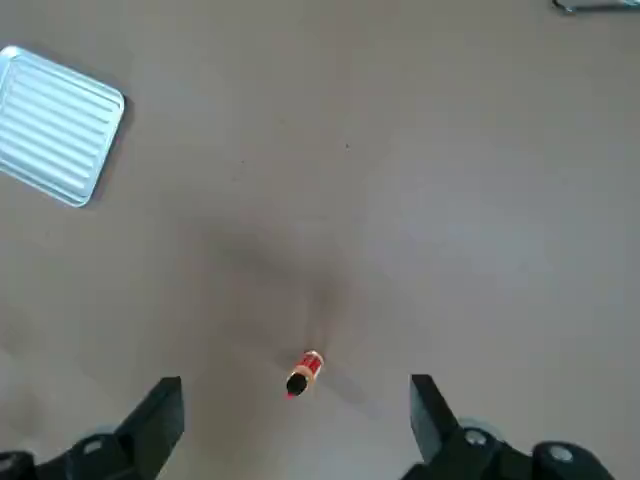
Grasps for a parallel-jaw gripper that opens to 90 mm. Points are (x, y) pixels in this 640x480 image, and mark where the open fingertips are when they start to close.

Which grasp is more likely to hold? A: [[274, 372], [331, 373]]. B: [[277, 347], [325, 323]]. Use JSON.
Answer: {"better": "A", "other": "misses"}

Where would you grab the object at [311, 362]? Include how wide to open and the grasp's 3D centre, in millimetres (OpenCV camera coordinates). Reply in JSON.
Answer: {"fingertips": [[288, 363], [319, 387]], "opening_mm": 49, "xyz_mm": [-22, 172, 495]}

